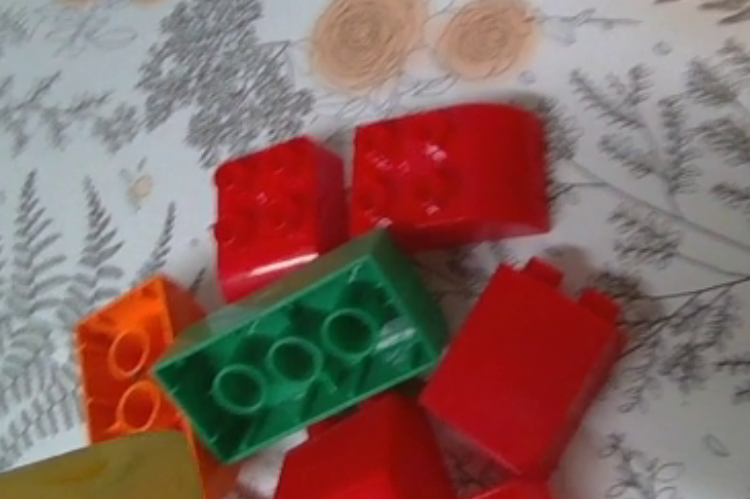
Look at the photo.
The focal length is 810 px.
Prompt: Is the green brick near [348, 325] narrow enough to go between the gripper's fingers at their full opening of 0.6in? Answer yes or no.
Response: No

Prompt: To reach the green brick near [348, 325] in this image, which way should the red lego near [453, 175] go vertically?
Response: Down

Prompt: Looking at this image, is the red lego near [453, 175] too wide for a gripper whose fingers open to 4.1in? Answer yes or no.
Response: No

